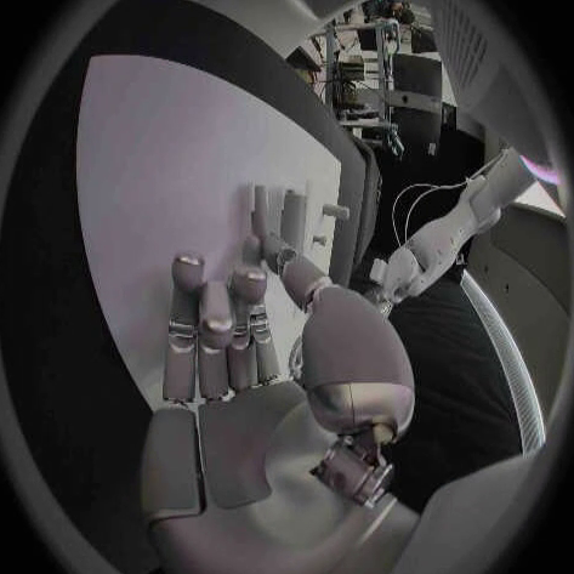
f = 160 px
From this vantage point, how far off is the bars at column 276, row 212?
About 6.3in
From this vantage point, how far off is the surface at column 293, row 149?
About 6.2in
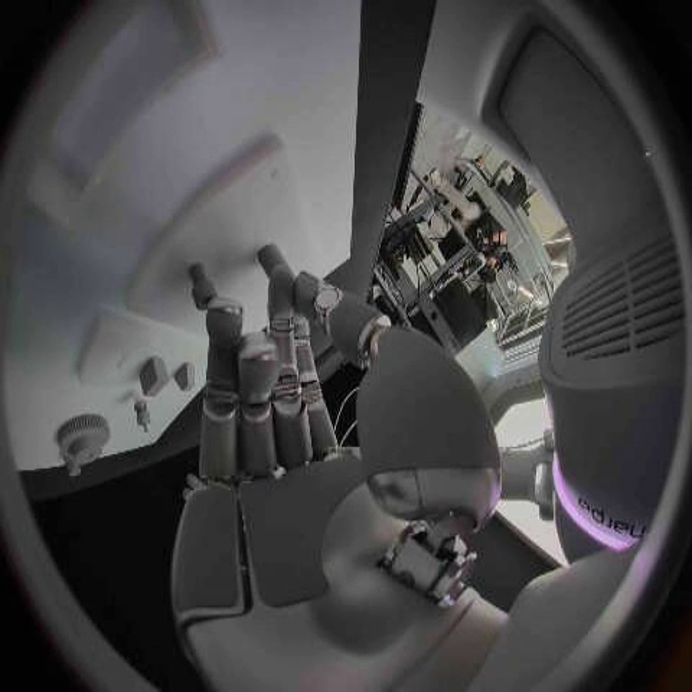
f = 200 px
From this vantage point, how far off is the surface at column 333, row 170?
About 4.4in
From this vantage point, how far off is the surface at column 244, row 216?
About 3.6in
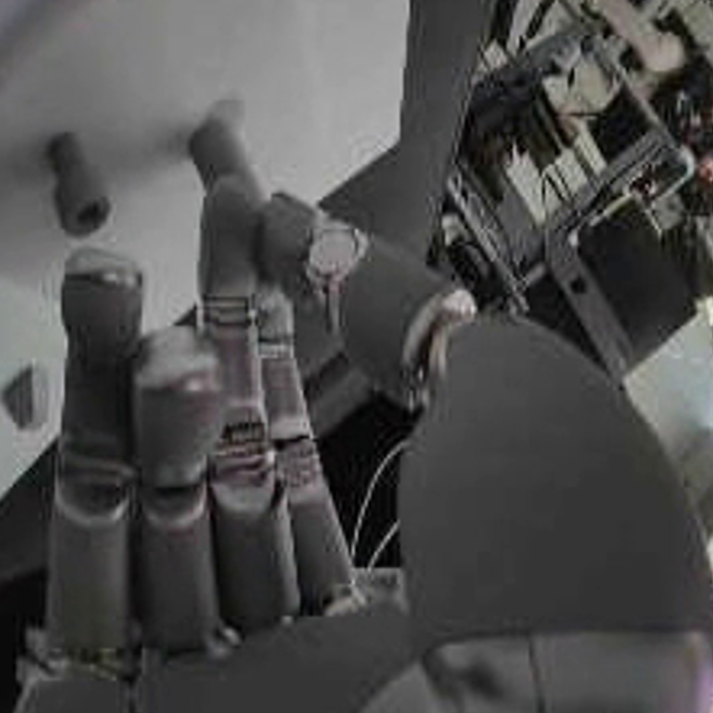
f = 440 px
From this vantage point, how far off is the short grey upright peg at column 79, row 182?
About 3.5in
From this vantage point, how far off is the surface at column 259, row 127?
About 5.9in
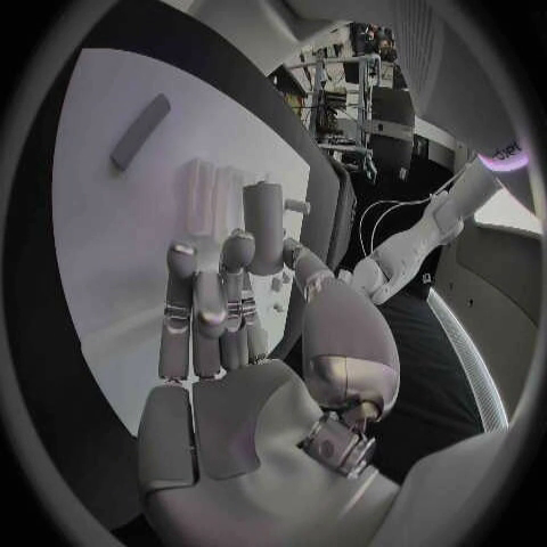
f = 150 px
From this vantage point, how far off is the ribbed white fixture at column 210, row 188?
About 5.3in
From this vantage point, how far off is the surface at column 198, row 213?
About 5.2in
